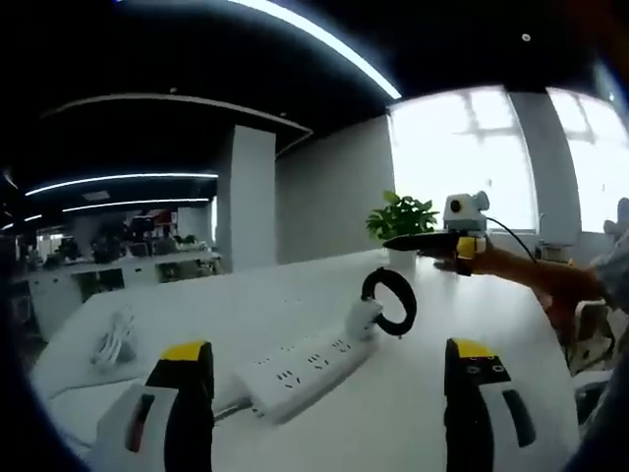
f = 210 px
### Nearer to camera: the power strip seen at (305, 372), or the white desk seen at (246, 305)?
power strip

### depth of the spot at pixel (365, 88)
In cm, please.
201.9

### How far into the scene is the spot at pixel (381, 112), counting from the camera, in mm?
2293

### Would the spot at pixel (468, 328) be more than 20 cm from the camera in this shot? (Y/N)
Y

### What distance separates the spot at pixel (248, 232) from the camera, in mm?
2777

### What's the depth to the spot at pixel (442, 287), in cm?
54.7

